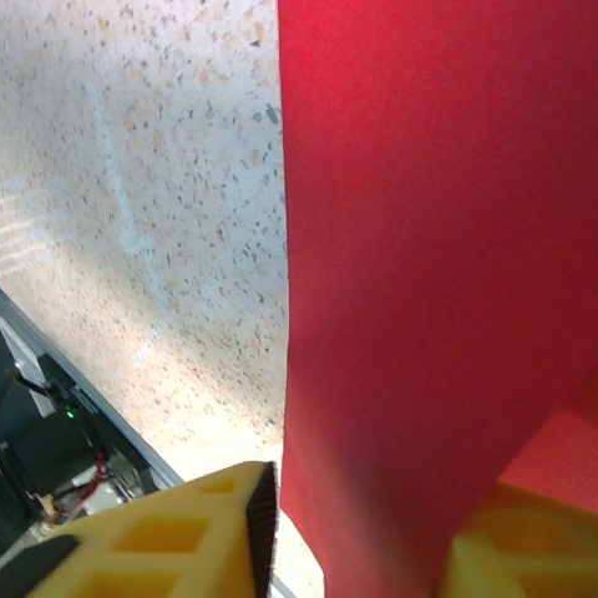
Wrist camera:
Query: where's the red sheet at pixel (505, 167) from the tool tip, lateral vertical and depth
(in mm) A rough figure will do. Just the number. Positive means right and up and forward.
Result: (29, 56, 21)
